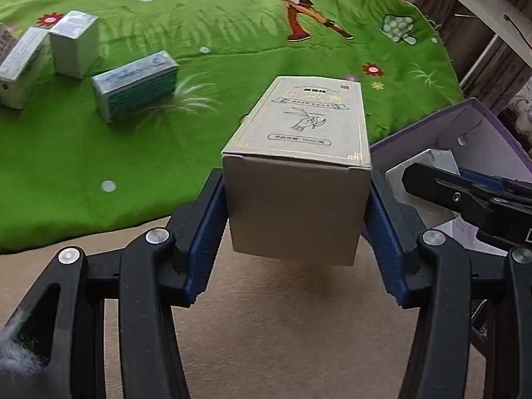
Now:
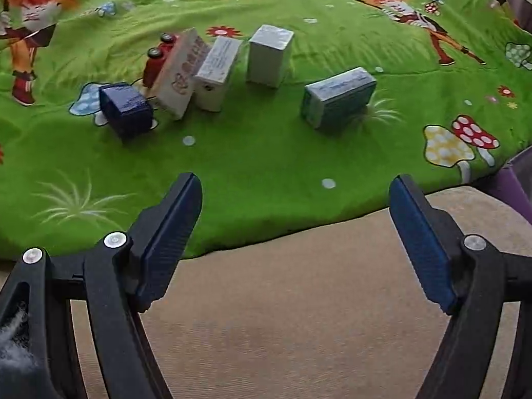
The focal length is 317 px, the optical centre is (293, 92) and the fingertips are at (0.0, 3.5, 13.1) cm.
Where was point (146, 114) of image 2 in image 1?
out of view
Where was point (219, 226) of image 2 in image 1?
[2, 231]
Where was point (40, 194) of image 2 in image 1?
out of view
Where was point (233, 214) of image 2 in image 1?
[16, 218]
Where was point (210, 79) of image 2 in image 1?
[4, 77]
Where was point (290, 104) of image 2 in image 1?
[90, 97]
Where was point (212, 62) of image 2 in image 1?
[13, 58]
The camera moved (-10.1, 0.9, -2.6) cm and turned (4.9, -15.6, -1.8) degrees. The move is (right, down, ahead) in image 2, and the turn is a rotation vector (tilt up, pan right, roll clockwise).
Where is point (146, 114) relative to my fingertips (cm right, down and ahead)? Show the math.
In image 1: out of view, so can't triangulate
Depth by eye ~ 22.5 cm
Right of the camera ~ -11.3 cm
Down from the camera ~ 1.7 cm
Offset = (right, down, depth) - fingertips = (-11.3, 1.7, 22.5) - (0.0, 3.5, 13.1) = (-11.3, -1.8, 9.4) cm
Between the fingers? no
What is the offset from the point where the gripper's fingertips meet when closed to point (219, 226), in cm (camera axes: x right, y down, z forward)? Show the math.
In image 1: (2, 231)
Lens distortion: too large to triangulate
Depth by eye ~ 18.4 cm
Right of the camera ~ -4.7 cm
Down from the camera ~ 8.5 cm
Offset = (right, down, depth) - fingertips = (-4.7, 8.5, 18.4) - (0.0, 3.5, 13.1) = (-4.7, 5.0, 5.3) cm
Between the fingers? no
